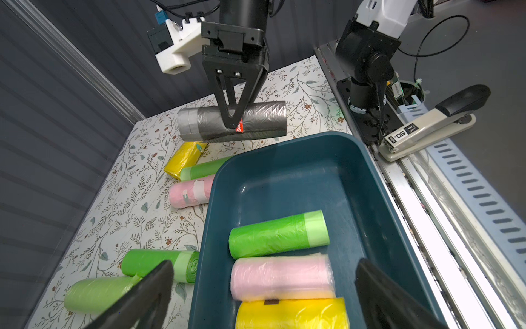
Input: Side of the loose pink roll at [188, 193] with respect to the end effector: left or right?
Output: left
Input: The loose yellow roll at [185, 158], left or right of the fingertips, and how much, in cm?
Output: left 18.3
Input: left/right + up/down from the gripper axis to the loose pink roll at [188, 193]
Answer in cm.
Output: left 14.7; down 12.5
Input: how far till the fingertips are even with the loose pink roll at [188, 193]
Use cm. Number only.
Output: 23.6
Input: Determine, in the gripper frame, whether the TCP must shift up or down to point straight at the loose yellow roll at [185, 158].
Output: down
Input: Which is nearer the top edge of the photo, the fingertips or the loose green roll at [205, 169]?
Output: the loose green roll at [205, 169]
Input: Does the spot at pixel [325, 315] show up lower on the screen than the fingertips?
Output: yes
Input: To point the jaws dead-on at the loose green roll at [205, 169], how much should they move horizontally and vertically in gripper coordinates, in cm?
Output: left 12.3; down 10.1
